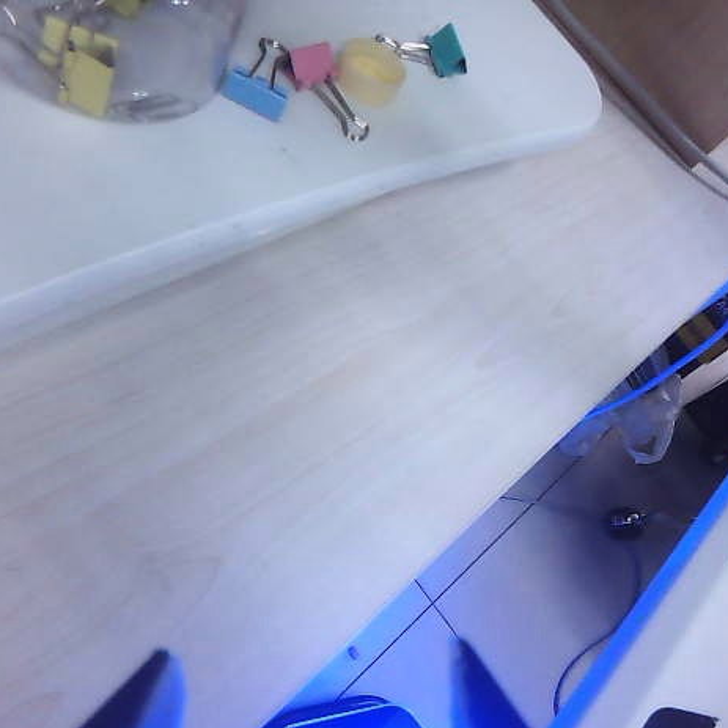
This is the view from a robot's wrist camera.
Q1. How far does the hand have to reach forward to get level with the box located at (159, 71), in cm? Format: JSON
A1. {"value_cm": 25.2}

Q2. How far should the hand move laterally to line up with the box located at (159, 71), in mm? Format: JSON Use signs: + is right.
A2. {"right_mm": -85}

